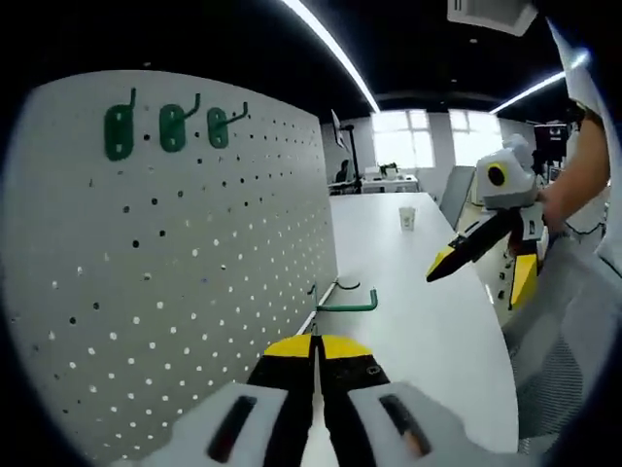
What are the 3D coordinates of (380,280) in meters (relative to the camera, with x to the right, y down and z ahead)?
(0.154, 0.099, 0.456)

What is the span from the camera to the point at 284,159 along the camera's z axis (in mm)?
276

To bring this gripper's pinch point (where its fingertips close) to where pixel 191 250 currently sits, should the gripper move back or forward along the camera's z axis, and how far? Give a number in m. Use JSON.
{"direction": "forward", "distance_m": 0.030}

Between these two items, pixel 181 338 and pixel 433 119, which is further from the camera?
pixel 433 119

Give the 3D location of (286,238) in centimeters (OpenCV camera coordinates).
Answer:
(-3.9, 0.1, 28.7)

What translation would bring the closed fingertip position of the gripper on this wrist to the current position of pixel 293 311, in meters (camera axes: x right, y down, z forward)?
(-0.031, 0.064, 0.182)

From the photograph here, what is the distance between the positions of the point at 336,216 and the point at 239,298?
985 millimetres

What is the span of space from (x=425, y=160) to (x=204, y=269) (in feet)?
19.222

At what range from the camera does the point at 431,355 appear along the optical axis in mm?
228

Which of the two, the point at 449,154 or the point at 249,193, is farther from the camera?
the point at 449,154

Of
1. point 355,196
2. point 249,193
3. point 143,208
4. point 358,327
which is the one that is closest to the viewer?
point 143,208

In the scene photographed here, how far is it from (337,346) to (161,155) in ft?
0.585

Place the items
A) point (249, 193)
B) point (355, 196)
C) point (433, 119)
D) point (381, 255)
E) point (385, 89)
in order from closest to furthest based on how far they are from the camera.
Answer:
point (249, 193) → point (381, 255) → point (355, 196) → point (385, 89) → point (433, 119)

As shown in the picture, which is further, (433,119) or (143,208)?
(433,119)

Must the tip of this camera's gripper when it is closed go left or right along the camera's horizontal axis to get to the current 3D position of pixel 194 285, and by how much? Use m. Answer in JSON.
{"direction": "left", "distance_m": 0.103}

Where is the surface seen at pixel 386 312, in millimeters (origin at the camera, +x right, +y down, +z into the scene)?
(133, 137, 345)

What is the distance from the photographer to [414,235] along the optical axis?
2.252ft

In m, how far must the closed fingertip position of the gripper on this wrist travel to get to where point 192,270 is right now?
0.110

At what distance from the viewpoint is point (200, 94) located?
0.139 meters

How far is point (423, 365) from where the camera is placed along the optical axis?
217 millimetres

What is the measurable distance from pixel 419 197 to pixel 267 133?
58.46 inches

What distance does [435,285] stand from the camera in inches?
15.33

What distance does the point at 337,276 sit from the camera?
50.3cm

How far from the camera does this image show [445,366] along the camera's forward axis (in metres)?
0.200

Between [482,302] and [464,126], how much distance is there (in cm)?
609.6

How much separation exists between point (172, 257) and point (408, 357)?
31.2cm

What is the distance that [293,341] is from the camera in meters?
0.092
